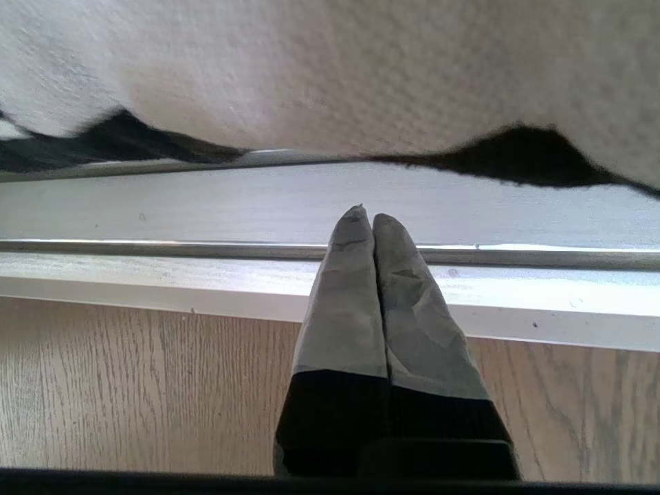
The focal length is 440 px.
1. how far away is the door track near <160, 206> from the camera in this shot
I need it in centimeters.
20.6 cm.
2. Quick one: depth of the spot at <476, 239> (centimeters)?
15.8 cm.
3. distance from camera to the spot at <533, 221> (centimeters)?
15.0 cm.
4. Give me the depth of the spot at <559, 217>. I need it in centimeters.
14.7 cm.
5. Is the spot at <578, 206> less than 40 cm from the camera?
Yep.
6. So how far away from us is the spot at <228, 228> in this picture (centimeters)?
19.5 cm.
